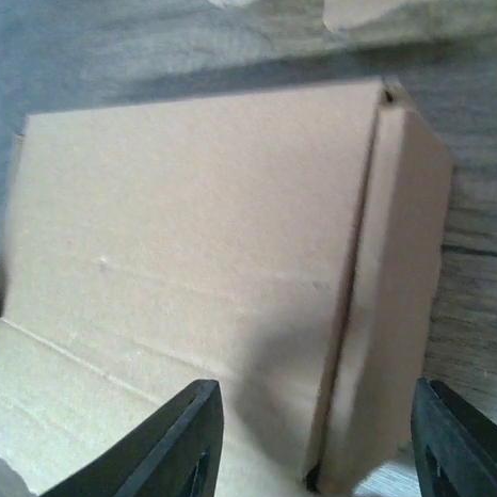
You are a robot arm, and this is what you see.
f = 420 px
**Is the box @ (244, 240) within a radius of 1.2 inches around the gripper fingertips? (yes/no)**
no

